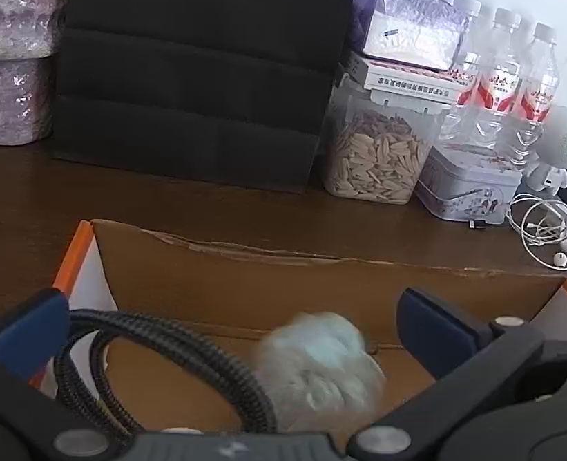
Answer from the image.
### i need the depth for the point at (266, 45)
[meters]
0.44 meters

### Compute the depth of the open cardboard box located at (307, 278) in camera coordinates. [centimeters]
30 centimeters

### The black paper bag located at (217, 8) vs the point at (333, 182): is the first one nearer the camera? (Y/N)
Y

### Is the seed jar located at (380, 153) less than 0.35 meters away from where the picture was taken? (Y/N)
N

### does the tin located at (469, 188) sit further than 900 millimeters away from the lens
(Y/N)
N

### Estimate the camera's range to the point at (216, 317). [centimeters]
31 centimeters

